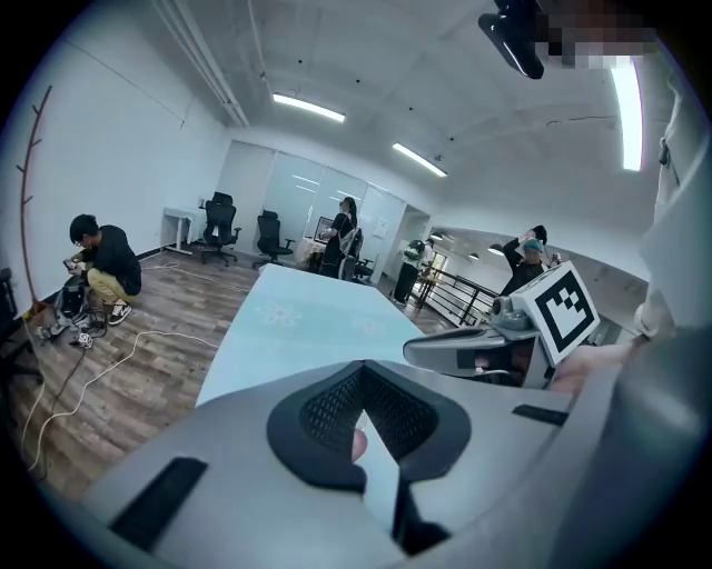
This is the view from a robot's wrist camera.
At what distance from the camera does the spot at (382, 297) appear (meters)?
1.122 m
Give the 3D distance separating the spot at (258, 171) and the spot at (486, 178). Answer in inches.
189.4 in
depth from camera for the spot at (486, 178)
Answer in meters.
2.839 m
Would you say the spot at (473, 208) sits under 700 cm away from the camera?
yep
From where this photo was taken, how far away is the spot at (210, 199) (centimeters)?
246.1 cm
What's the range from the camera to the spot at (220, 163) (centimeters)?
228.8 cm
